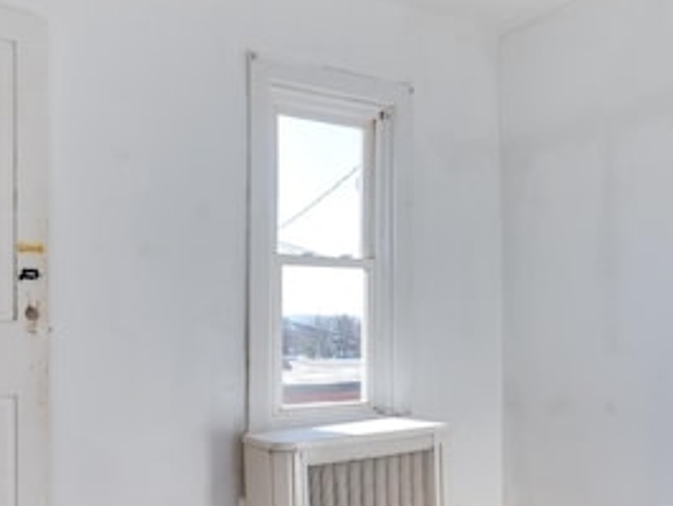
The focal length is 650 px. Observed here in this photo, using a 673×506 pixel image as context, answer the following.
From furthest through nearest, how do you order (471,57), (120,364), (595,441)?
(471,57), (595,441), (120,364)

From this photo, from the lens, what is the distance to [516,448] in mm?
3580

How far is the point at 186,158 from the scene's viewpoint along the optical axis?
272 cm

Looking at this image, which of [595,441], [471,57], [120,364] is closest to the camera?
[120,364]

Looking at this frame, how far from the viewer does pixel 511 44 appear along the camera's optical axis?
12.7ft

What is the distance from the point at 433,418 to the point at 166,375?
4.90 ft

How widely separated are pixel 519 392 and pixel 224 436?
5.66 ft

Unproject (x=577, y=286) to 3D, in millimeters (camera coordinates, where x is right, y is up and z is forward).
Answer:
(1157, -189, 3395)

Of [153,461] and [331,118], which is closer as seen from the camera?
[153,461]

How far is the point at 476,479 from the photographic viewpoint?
3519 mm

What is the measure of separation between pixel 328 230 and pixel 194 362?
1.01 metres

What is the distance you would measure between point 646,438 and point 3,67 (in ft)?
10.1

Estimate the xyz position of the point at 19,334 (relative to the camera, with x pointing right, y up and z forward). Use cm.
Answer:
(-115, -29, 218)

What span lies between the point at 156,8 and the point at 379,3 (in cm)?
121

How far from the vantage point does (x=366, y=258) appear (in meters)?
3.36

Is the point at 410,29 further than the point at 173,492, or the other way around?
the point at 410,29

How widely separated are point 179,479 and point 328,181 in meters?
1.62

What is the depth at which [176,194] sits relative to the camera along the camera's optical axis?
2678 millimetres

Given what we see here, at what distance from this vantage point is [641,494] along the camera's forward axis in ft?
9.94

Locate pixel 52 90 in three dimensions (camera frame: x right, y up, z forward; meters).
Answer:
(-1.09, 0.61, 2.43)

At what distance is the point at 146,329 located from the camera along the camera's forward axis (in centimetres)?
253

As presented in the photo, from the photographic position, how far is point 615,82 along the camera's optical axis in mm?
3368
